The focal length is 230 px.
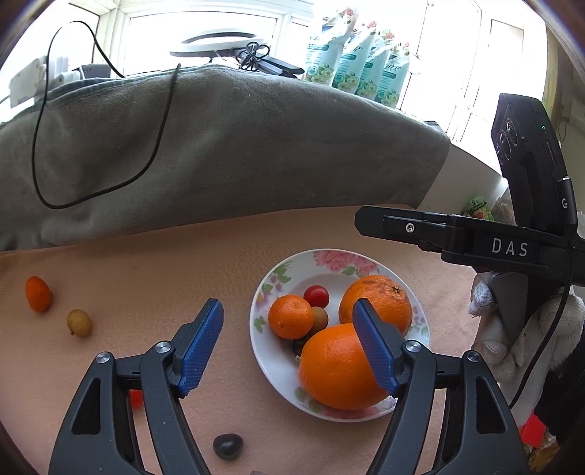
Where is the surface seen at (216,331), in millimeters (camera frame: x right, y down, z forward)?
(-36, 45, 103)

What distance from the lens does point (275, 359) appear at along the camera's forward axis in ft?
0.517

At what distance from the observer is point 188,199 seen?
0.220 metres

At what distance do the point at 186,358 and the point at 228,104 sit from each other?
21.1 cm

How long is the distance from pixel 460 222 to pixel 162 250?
272 mm

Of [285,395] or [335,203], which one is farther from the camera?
[335,203]

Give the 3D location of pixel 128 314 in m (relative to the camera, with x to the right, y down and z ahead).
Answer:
(-0.156, 0.070, 0.171)

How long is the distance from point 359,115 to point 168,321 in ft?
1.051

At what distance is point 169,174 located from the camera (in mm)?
196

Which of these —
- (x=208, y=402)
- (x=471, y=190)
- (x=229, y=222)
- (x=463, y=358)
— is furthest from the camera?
(x=471, y=190)

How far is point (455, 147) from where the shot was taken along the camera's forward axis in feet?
1.252

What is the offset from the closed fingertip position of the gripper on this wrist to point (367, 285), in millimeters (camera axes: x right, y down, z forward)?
(70, 3, 57)

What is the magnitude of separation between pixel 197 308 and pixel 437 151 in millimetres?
477

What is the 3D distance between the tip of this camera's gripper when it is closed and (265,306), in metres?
0.066

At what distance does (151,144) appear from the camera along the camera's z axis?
17.6cm

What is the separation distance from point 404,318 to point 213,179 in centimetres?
22.6

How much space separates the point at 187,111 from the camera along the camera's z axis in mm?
174

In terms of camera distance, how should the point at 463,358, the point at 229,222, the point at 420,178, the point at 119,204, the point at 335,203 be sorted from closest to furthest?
the point at 463,358
the point at 119,204
the point at 229,222
the point at 335,203
the point at 420,178

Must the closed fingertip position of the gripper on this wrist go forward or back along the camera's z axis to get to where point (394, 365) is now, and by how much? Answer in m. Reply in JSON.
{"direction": "back", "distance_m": 0.065}

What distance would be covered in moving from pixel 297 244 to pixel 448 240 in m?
0.215

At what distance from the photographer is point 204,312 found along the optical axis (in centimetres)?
9.8

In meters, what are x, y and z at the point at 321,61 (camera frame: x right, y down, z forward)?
(0.066, -0.356, 0.333)

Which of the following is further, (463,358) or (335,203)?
(335,203)

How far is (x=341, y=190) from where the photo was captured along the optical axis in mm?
333

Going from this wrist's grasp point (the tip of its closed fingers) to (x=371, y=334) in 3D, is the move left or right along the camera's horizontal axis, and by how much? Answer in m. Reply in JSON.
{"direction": "right", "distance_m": 0.037}

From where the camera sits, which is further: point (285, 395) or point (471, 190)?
point (471, 190)

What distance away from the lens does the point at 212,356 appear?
168mm
